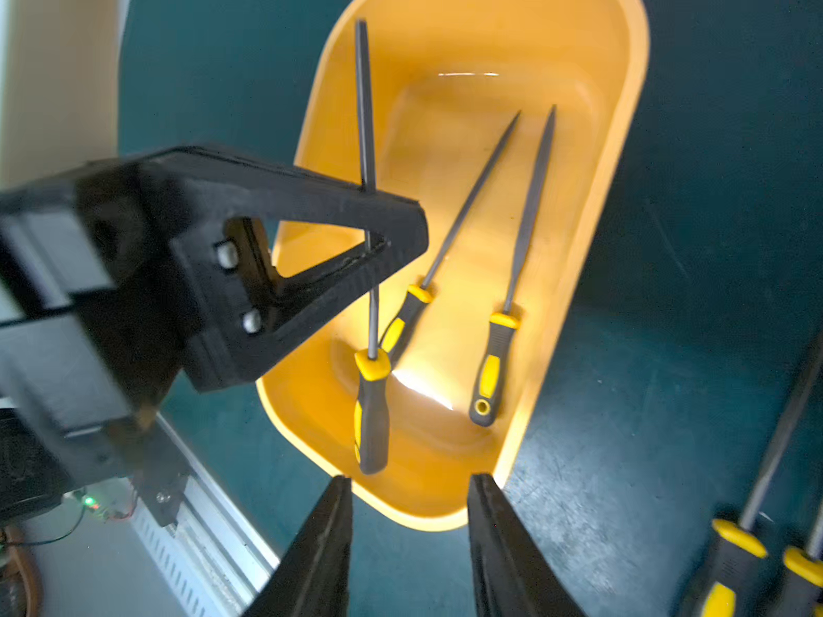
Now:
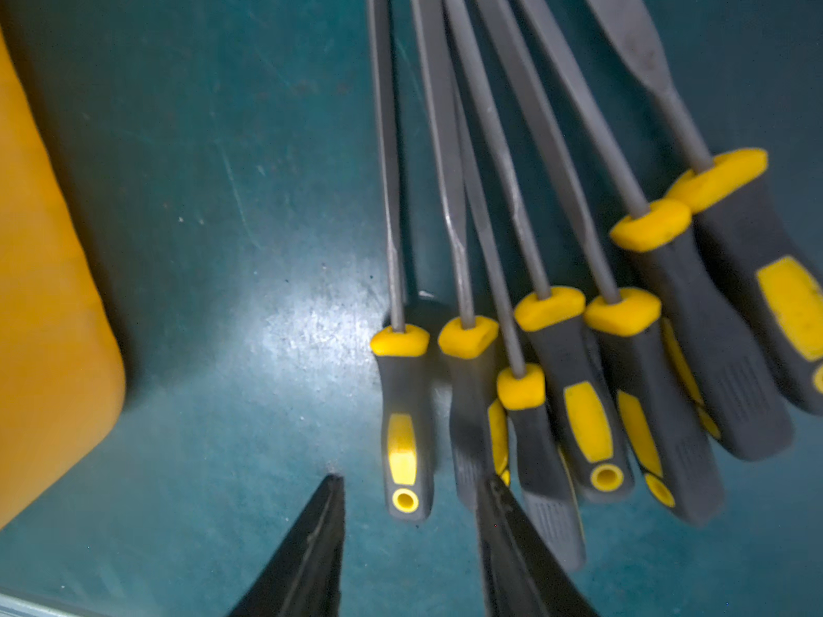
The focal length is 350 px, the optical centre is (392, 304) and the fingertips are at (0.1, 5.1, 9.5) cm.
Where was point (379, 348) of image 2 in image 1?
[725, 533]
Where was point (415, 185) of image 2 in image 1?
[791, 453]
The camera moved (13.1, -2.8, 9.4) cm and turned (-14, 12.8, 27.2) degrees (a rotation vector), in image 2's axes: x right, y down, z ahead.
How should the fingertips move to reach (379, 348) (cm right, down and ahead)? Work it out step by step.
In image 1: (725, 533)
Lens distortion: small
Without the rotation = (725, 533) rotated by (14, -12.8, -27.2) degrees = (620, 285)
Parallax in x = 620 − 379 = 241 px
Pixels from centre = 620 − 392 = 228 px
Depth = (focal length × move right − pixels from centre × move ahead) / parallax = (350 × 13.1 − 228 × 9.4) / 241 = (4585 − 2143.2) / 241 = 2441.8 / 241 = 10.1 cm
Right of the camera = (x − centre x) × depth / focal length = (379 − 392) × 10.1 / 350 = -0.4 cm
Down from the camera = (y − centre y) × depth / focal length = (348 − 304) × 10.1 / 350 = 1.3 cm
Offset = (right, down, depth) − fingertips = (-0.4, 1.3, 10.1) − (0.1, 5.1, 9.5) = (-0.5, -3.8, 0.6) cm
Between the fingers? no
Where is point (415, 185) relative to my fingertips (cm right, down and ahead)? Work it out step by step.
In image 1: (791, 453)
Lens distortion: small
Without the rotation = (791, 453) rotated by (14, -12.8, -27.2) degrees = (645, 204)
Parallax in x = 645 − 415 = 230 px
Pixels from centre = 645 − 392 = 253 px
Depth = (focal length × move right − pixels from centre × move ahead) / parallax = (350 × 13.1 − 253 × 9.4) / 230 = (4585 − 2378.2) / 230 = 2206.8 / 230 = 9.6 cm
Right of the camera ≈ 0.6 cm
Down from the camera ≈ -3.0 cm
Offset = (right, down, depth) − fingertips = (0.6, -3.0, 9.6) − (0.1, 5.1, 9.5) = (0.5, -8.1, 0.1) cm
Between the fingers? no
